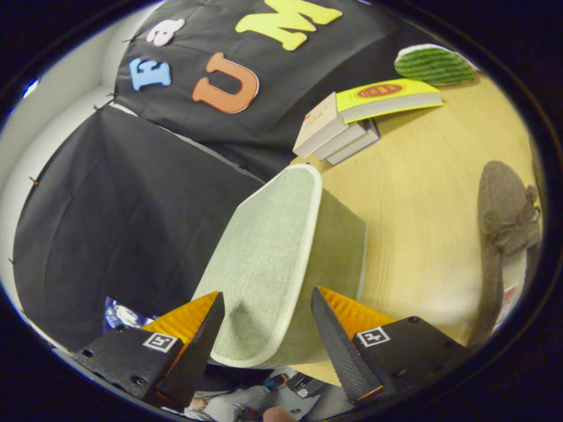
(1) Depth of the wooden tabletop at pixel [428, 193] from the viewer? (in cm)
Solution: The depth of the wooden tabletop at pixel [428, 193] is 21.7 cm.
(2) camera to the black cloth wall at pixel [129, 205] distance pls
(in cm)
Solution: The range from the camera to the black cloth wall at pixel [129, 205] is 74.7 cm.
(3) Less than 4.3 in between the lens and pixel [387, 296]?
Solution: No.
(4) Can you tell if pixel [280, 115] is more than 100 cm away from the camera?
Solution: No.
